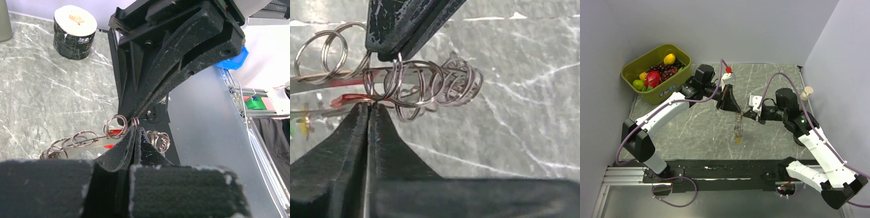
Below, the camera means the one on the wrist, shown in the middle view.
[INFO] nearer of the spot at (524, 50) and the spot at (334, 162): The spot at (334, 162)
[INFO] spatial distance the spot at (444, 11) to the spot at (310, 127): 31 cm
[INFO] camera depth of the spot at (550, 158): 52 cm
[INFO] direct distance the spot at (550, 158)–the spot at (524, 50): 14 cm
